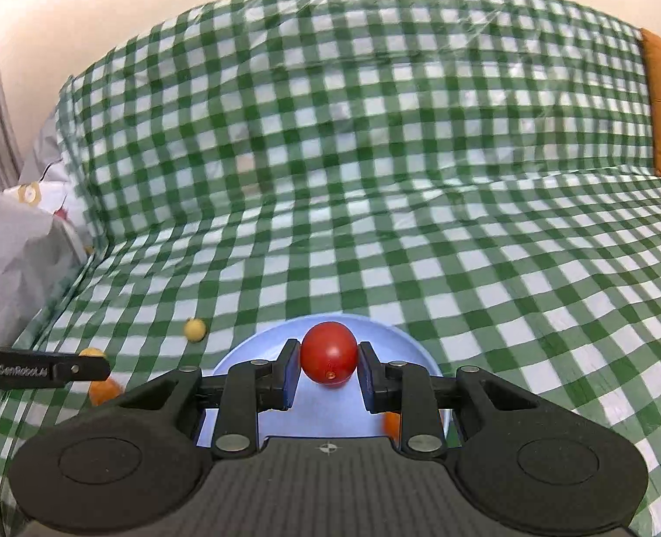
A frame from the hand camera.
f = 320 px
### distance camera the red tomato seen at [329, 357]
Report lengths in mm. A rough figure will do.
Somewhere near 134 millimeters.

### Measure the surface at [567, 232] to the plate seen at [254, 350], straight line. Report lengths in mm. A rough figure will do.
Best guess: 453 millimeters.

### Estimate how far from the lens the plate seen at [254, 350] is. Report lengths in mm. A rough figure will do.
About 296 millimeters from the camera.

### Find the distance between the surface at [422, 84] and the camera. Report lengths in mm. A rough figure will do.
I'd say 503 millimeters.

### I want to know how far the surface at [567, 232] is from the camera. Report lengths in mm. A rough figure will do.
About 390 millimeters from the camera.

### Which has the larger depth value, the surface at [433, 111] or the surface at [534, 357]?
The surface at [433, 111] is further away.

